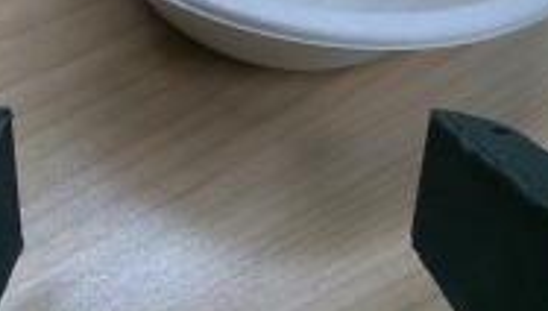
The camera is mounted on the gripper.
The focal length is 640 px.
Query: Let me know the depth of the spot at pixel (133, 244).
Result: 13.1 cm
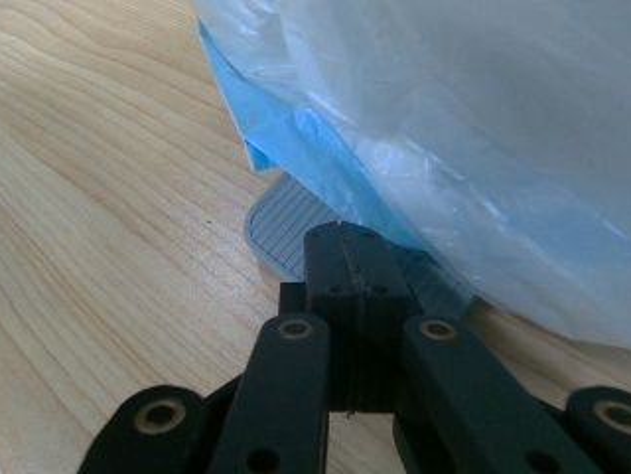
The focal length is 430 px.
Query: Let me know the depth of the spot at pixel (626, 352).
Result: 11.0 cm
